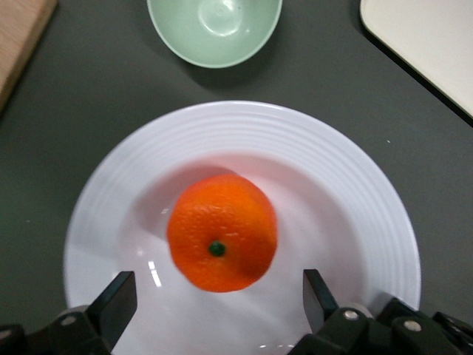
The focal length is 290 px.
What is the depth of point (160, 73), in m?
0.355
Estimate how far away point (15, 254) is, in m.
0.436
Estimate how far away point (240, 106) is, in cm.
17.9
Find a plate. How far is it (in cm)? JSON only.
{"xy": [347, 191], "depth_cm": 18.5}
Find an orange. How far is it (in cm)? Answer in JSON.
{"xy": [221, 234], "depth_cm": 16.3}
